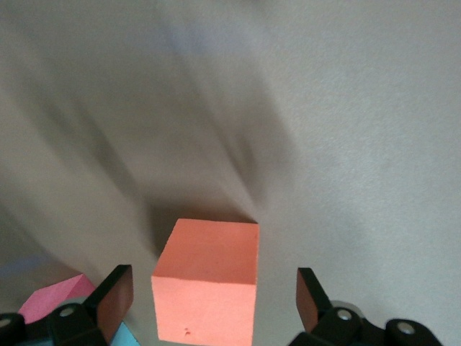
Query: Which direction, right or left in the image, do you nudge the orange block located at (204, 275) to move it nearer the pinkish-red block located at (45, 299)?
Result: left
Query: If the rule is 'grab the orange block located at (204, 275) unless it is closer to the camera than the pinkish-red block located at (45, 299)', should the orange block located at (204, 275) be grabbed?
Result: no
Query: If this photo were flipped left-to-right, would the orange block located at (204, 275) appear to the right or left of the pinkish-red block located at (45, 299)?
Result: left
Query: With only the camera's flash lighting them and equally reflective surfaces, which should I tell someone will look brighter, the pinkish-red block located at (45, 299) or the orange block located at (204, 275)?
Result: the orange block
